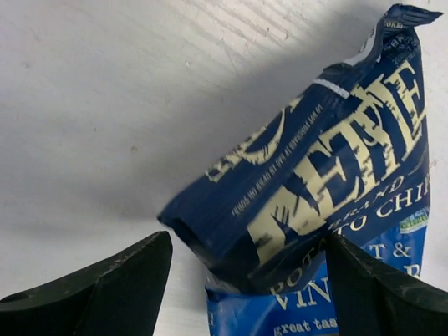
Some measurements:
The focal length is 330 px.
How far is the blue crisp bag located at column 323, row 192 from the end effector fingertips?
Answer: 52 millimetres.
